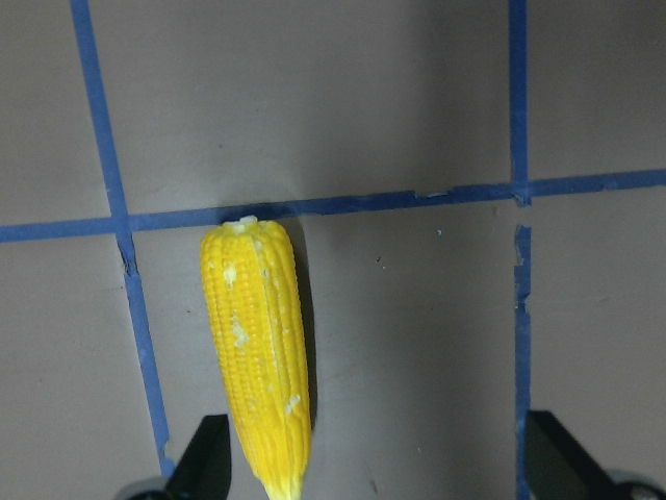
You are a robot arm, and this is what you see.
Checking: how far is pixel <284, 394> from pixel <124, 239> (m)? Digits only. 0.116
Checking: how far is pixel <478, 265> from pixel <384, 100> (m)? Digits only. 0.099
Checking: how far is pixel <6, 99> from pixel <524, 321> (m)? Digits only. 0.289
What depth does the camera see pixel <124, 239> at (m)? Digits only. 0.254
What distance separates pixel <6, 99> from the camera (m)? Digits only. 0.234
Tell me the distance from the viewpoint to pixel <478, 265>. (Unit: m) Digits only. 0.261
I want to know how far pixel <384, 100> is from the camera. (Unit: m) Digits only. 0.237
